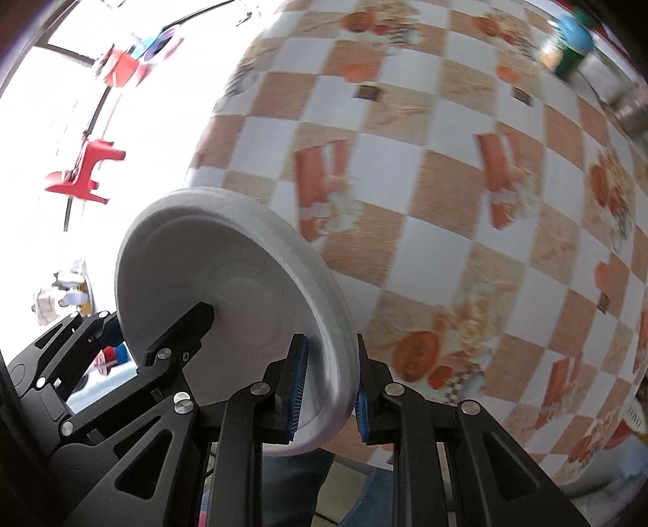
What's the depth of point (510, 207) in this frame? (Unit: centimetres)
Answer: 17.1
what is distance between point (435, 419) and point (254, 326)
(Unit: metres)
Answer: 0.120
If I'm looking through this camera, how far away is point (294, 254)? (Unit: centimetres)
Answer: 8.3
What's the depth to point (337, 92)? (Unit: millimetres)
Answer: 200
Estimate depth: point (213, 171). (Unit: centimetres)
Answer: 24.3
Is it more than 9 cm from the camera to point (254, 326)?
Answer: yes
